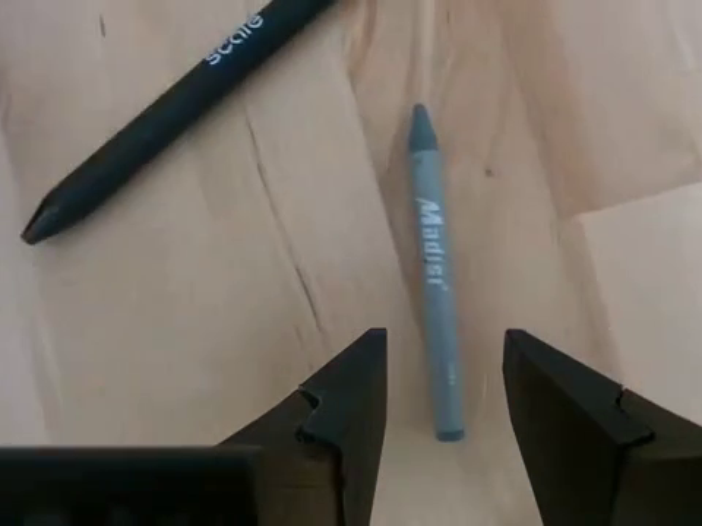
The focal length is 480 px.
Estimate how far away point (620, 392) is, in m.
0.075
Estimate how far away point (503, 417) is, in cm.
12.7
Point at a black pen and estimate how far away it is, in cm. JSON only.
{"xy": [98, 177], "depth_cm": 12.0}
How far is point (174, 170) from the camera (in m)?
0.126
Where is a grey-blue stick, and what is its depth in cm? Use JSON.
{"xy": [424, 145], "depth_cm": 13.0}
